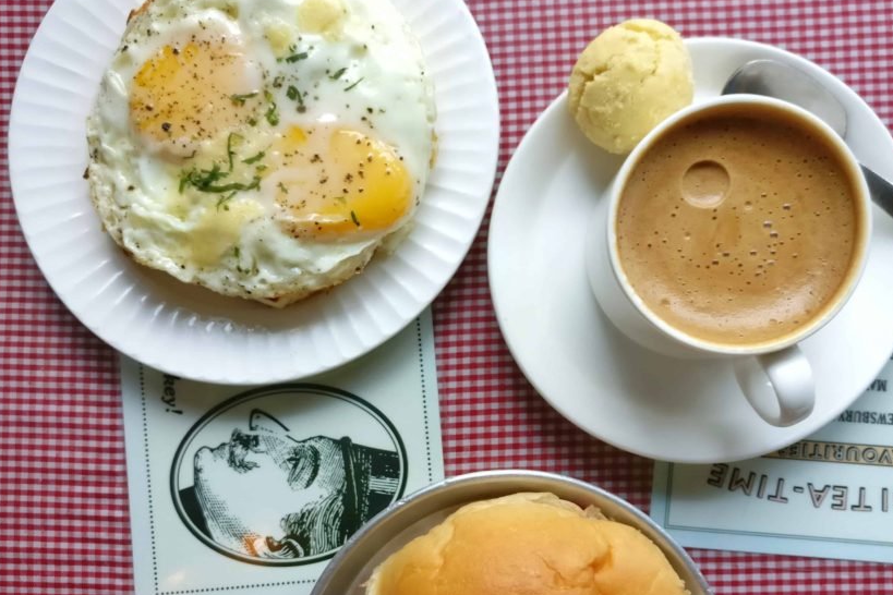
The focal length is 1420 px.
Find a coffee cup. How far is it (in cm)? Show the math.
Location: (733, 242)
Endpoints: (733, 97), (769, 423)
Span in the image = sqrt((769 - 733)^2 + (423 - 97)^2) = 328 px
Actual span ≈ 10.0 cm
Distance from the camera = focal length * actual span / span in the image = 1420 * 10.0 / 328 = 43.3 cm
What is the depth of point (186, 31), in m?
0.458
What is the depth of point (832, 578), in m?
0.496
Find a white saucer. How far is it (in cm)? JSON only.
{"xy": [635, 373], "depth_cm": 47.0}
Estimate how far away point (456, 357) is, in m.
0.496
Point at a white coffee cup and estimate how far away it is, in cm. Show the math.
Location: (749, 362)
Endpoints: (688, 106), (769, 423)
Span in the image = sqrt((769 - 688)^2 + (423 - 106)^2) = 327 px
Actual span ≈ 9.8 cm
Distance from the camera = focal length * actual span / span in the image = 1420 * 9.8 / 327 = 42.6 cm
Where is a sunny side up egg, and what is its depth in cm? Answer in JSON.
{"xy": [262, 125], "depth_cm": 45.9}
